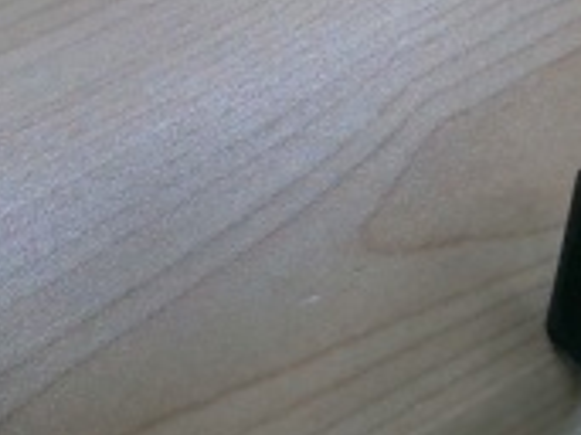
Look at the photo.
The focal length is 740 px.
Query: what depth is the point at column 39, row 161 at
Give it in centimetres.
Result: around 10.5 cm
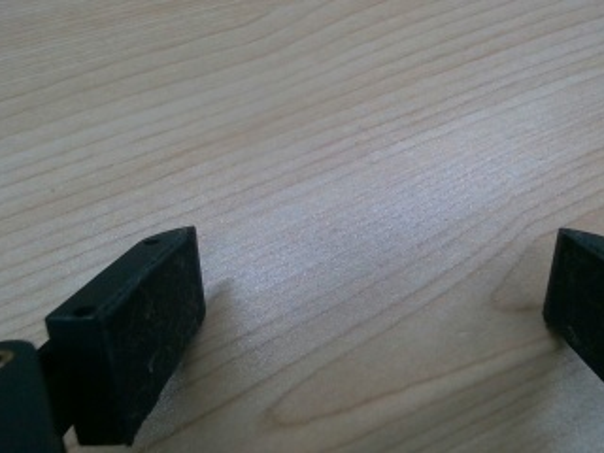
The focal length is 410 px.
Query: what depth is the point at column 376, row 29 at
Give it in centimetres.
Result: around 14.9 cm
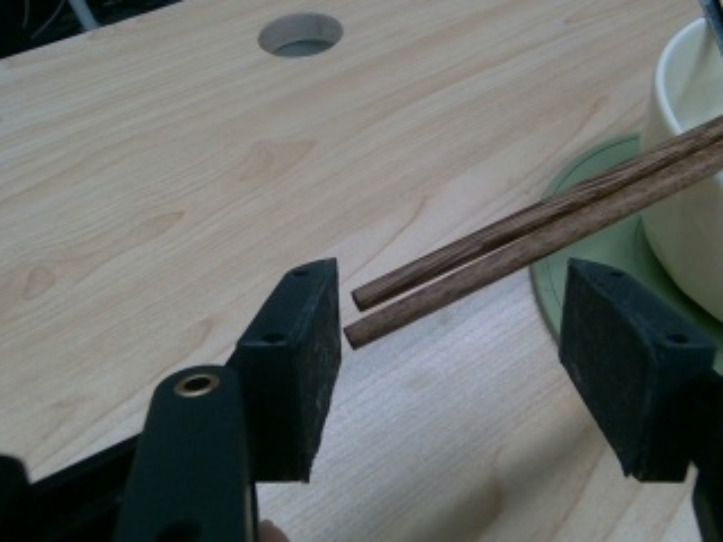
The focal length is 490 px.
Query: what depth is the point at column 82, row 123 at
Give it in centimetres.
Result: around 25.9 cm
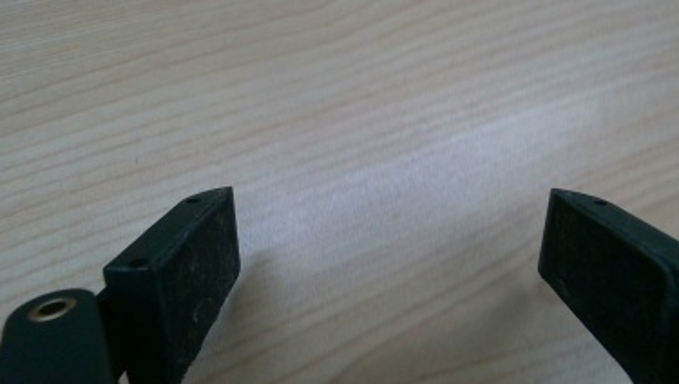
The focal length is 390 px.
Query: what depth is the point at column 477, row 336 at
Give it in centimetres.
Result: around 10.2 cm
